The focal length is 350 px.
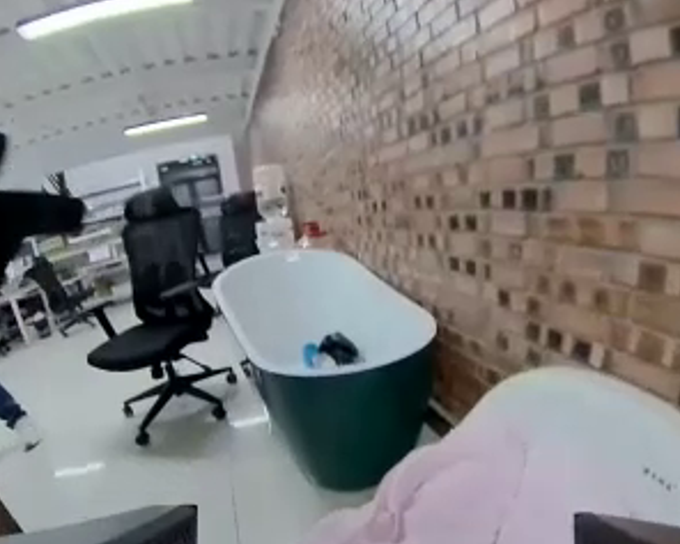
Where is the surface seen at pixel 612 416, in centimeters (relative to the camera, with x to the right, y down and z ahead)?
(37.1, 18.6, 35.8)

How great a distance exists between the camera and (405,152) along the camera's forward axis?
113.4cm

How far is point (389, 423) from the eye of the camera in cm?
88.1

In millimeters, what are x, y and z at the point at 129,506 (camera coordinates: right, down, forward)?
(-826, 831, 1036)

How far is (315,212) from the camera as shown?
2.421 m

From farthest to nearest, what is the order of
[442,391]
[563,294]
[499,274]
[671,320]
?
[442,391], [499,274], [563,294], [671,320]

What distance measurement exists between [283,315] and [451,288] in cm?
99.1

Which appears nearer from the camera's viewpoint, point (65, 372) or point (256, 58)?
point (65, 372)

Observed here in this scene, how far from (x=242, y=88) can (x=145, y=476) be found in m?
5.174

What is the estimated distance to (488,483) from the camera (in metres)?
0.369

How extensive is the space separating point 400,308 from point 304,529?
0.812 metres

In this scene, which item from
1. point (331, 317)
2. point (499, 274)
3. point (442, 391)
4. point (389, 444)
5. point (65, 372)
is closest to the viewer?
point (499, 274)

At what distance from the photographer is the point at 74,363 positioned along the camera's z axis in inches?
106.74

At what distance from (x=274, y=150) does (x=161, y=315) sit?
235.3 centimetres

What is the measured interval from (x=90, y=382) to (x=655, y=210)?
10.139 feet

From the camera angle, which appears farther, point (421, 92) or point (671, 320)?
point (421, 92)

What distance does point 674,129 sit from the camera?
36.3cm

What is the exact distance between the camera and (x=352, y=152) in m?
1.583

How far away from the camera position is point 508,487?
0.346 m

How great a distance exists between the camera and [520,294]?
28.79 inches

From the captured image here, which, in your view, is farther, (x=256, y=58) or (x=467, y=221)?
(x=256, y=58)

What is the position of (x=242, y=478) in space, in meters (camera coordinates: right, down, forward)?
(-0.383, 0.745, 1.129)

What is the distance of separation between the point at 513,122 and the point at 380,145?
26.56 inches
